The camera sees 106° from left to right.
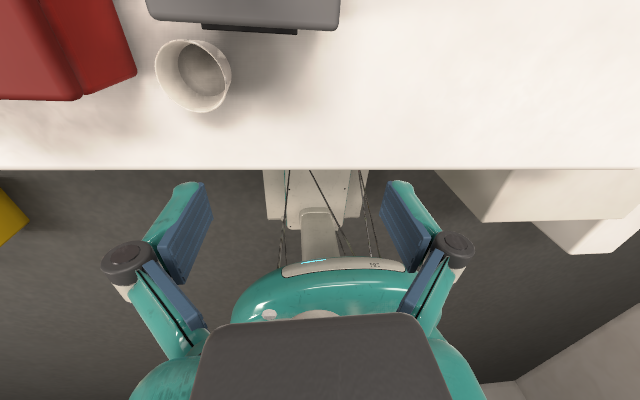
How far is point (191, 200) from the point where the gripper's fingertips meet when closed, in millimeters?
54

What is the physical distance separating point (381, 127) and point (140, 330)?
108.12 inches

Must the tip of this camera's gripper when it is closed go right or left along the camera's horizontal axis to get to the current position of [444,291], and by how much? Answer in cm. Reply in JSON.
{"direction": "right", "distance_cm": 5.7}

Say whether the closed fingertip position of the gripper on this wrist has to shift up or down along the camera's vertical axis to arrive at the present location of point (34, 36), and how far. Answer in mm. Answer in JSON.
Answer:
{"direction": "up", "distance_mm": 124}

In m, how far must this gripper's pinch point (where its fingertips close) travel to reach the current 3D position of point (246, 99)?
0.262

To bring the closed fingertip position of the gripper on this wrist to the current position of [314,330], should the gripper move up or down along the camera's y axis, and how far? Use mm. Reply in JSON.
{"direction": "down", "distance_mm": 19}

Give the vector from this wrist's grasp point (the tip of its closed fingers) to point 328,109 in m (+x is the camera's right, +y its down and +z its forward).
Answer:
(0.024, -0.133, 0.221)

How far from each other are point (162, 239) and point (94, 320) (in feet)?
9.100

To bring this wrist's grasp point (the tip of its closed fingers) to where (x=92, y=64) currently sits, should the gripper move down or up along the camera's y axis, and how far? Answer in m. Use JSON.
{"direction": "up", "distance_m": 0.129}

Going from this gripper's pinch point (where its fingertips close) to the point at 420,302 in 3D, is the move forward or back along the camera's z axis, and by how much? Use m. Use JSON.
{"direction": "back", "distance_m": 0.060}

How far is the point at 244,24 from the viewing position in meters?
0.170

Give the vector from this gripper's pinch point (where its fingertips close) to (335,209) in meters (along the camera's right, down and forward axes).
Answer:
(0.089, 0.048, 1.069)

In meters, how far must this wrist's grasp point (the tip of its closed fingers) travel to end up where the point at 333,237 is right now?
0.930

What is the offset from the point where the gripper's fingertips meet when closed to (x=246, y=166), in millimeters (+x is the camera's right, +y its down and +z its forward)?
(-111, -55, 266)

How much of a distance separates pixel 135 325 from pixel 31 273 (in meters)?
0.836

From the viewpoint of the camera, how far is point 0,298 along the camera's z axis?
67.06 inches

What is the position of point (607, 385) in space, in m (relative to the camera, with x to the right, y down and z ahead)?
(3.681, 2.375, 3.093)

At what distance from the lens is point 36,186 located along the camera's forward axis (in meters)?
1.214

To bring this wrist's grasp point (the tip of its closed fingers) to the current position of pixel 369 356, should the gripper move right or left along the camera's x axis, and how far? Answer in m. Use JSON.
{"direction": "right", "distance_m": 0.018}

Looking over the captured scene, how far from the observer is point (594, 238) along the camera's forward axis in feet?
3.830
